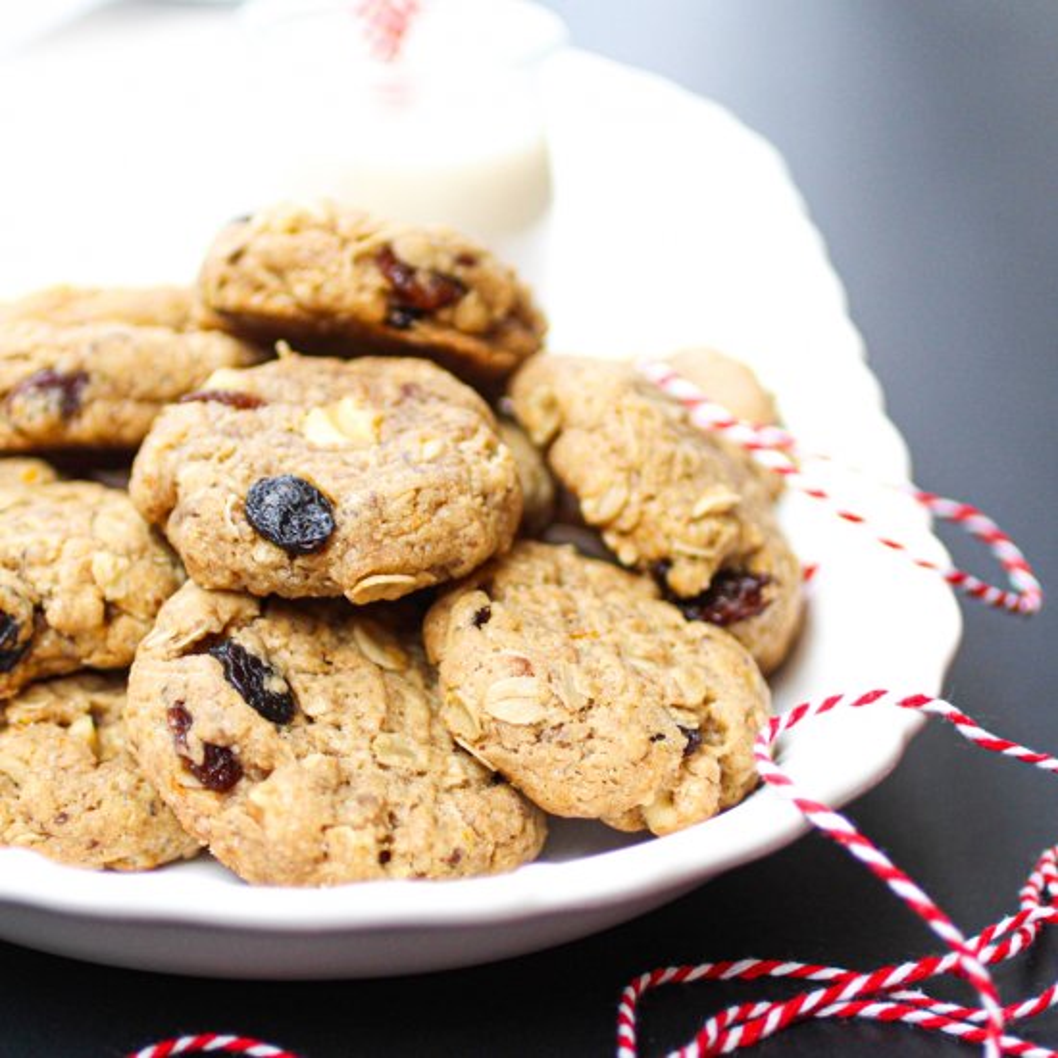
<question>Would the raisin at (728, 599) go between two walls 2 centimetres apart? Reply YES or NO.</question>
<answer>YES.</answer>
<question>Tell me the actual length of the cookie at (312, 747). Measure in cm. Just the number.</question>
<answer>6.1</answer>
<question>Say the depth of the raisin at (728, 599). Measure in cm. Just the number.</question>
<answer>36.3</answer>
